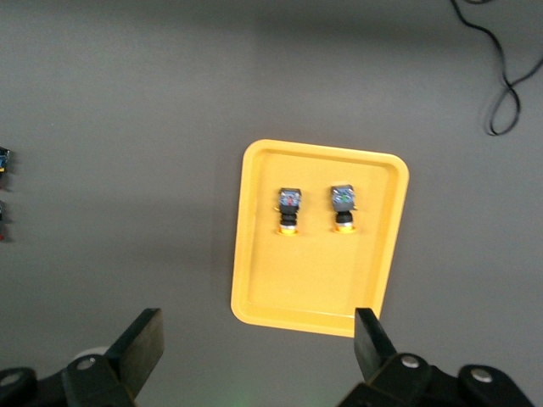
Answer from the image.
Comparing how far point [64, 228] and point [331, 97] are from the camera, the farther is point [64, 228].
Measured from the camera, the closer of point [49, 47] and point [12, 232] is point [49, 47].
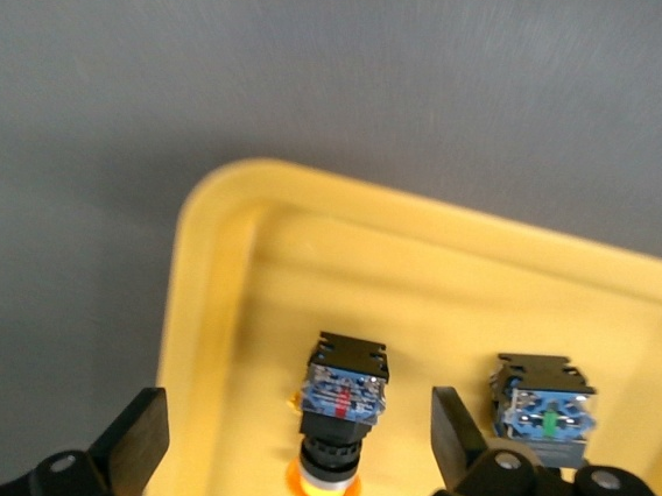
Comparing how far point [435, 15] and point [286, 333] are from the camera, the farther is point [286, 333].
